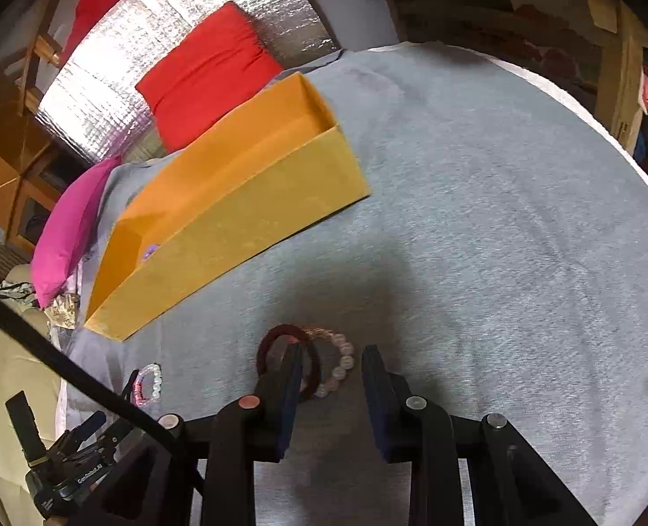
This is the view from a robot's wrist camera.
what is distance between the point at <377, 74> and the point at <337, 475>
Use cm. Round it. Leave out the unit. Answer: 40
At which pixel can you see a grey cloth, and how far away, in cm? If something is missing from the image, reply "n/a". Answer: <478, 200>, 15 cm
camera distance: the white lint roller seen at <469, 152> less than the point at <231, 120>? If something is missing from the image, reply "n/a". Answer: n/a
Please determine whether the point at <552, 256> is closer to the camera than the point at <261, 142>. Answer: yep
